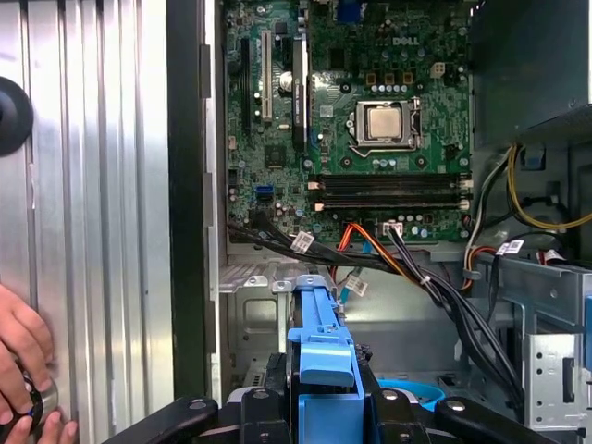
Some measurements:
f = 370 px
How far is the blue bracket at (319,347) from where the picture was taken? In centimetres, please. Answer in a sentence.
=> The depth is 13.0 cm.
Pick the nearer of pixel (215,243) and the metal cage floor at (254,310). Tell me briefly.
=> Closer: pixel (215,243)
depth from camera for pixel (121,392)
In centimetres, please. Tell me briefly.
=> Roughly 38.7 cm from the viewpoint.
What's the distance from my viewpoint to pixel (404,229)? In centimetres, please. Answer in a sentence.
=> It's 36.4 cm away.
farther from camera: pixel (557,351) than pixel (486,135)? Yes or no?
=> no
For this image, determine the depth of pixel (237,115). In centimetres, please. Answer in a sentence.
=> I'd estimate 36.4 cm.
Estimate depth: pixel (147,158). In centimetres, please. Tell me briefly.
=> About 38.2 cm from the camera.
